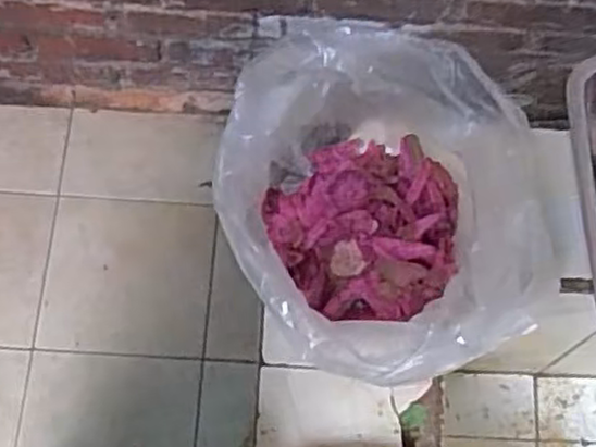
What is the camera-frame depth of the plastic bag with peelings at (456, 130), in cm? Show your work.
Edges: (385, 26), (385, 388)
Actual size parallel to the image plane ≈ 25.2 cm
Apparent size = 388 − 26 = 362 px
Focal length ≈ 800 px
Depth = focal length × actual size ÷ apparent size = 800 × 25.2 ÷ 362 = 55.7 cm
